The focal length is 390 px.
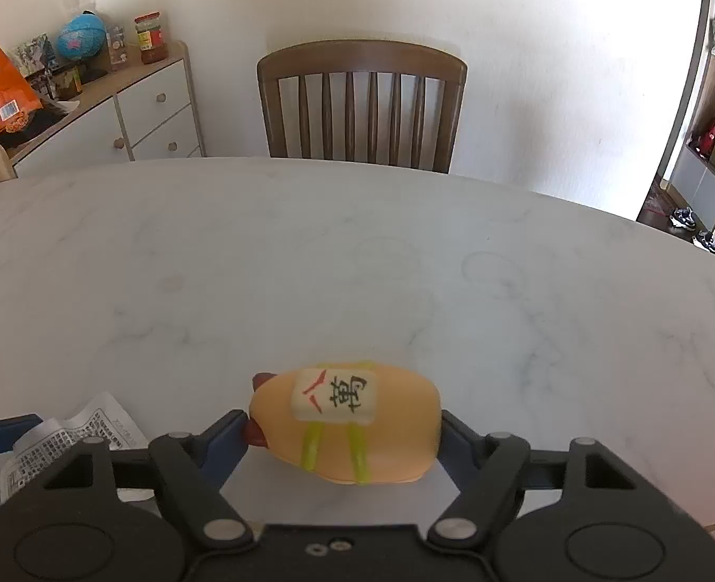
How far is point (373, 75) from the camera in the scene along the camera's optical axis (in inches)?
31.41

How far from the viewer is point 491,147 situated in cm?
91.2

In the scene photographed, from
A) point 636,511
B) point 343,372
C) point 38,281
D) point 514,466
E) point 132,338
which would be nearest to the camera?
point 636,511

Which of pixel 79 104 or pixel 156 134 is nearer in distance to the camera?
pixel 79 104

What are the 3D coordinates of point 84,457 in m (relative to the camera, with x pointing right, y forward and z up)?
(-0.063, 0.069, -0.037)

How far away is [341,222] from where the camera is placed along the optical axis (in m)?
0.278

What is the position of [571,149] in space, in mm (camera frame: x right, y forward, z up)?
(550, 859, 373)

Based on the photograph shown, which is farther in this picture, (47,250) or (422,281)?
(47,250)

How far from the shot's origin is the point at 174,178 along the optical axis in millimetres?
331

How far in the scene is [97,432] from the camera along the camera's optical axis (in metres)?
0.150

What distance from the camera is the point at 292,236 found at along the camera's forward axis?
0.266 metres

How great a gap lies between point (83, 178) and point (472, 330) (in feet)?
1.400

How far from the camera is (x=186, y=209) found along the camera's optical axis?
294 mm

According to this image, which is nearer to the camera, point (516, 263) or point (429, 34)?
point (516, 263)

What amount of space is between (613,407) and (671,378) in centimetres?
6.2

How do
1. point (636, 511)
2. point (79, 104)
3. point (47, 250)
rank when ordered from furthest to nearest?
point (79, 104), point (47, 250), point (636, 511)

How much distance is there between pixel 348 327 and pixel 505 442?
0.429 feet

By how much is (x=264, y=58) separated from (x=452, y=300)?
734 mm

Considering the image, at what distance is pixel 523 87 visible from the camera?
78.4cm

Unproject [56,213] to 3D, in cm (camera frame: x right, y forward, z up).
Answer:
(-30.3, 30.8, 8.7)

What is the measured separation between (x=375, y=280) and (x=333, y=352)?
58mm

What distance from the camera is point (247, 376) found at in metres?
0.187

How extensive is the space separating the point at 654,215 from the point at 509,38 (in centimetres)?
179.0
